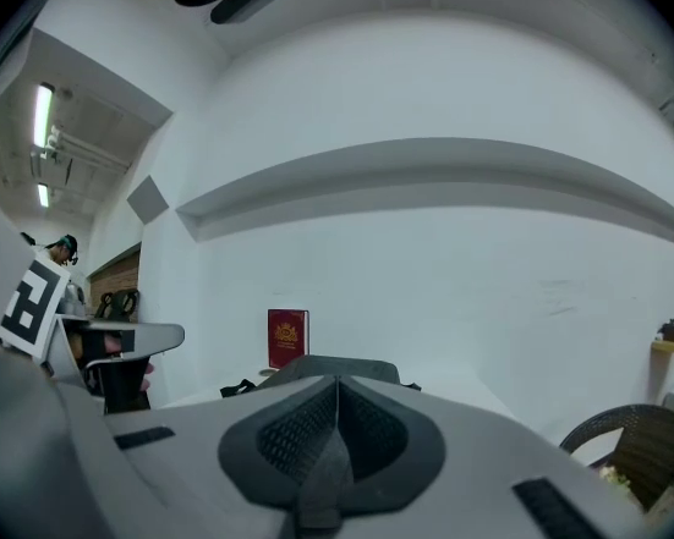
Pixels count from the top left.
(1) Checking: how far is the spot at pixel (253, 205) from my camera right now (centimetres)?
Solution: 79.3 centimetres
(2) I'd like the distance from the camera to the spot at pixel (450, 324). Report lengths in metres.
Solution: 0.517 metres
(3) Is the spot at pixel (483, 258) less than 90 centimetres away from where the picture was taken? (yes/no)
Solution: yes
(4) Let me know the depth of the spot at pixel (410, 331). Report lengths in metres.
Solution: 0.551 metres
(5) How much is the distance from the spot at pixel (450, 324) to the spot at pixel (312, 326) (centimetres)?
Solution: 47.2 centimetres
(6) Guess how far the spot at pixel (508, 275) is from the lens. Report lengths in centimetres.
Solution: 47.8 centimetres
